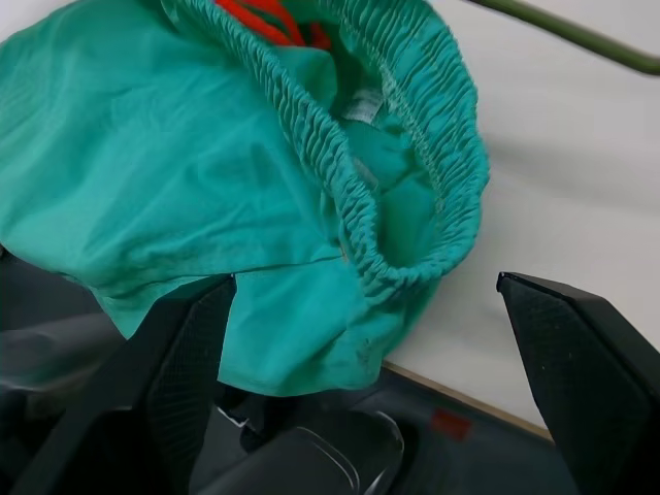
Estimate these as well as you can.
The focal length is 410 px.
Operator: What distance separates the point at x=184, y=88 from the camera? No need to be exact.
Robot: 0.19 m.
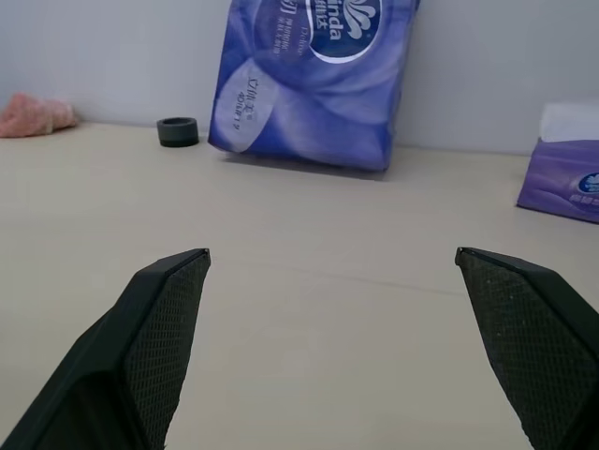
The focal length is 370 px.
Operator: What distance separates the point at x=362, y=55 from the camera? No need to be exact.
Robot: 0.43 m.
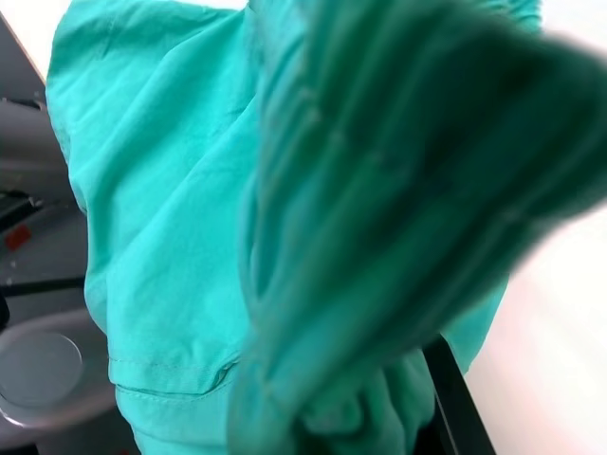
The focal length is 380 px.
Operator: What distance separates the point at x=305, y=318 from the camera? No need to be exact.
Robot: 0.08 m.
